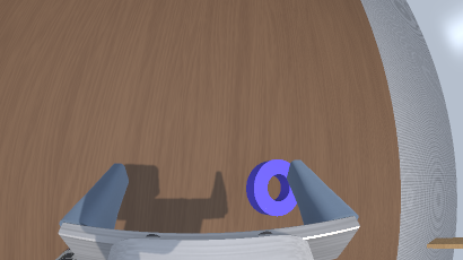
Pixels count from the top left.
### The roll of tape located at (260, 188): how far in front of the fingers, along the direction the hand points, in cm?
9.1

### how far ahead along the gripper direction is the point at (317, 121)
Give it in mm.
193

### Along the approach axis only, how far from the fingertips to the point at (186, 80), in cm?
17.7

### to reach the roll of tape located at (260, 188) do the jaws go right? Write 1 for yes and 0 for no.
1

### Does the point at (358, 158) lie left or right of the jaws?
right

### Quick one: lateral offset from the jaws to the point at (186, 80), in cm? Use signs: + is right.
-2.3

